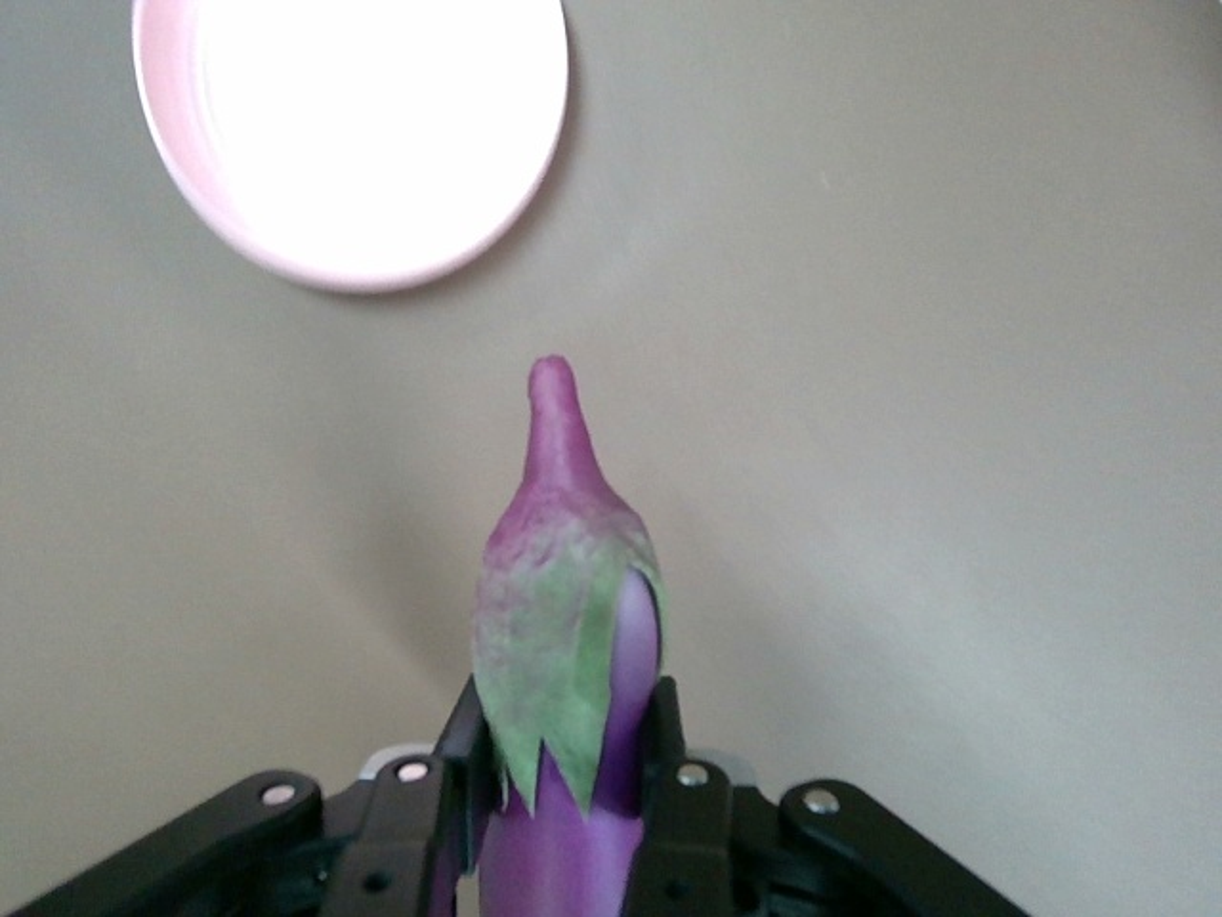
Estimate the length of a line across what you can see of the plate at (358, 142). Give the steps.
Physical span ~ 18.4 cm
Opposite edges: (157, 146), (554, 146)
Span in pixels = 554 - 157 = 397 px
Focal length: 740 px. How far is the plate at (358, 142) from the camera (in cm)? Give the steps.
Depth = focal length * physical span / span in pixels = 740 * 18.4 / 397 = 34.3 cm
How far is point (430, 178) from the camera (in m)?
0.354
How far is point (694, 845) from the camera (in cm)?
9.3
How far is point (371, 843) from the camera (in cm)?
9.3
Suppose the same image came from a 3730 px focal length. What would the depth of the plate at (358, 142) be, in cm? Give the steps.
Depth = focal length * physical span / span in pixels = 3730 * 18.4 / 397 = 172.9 cm
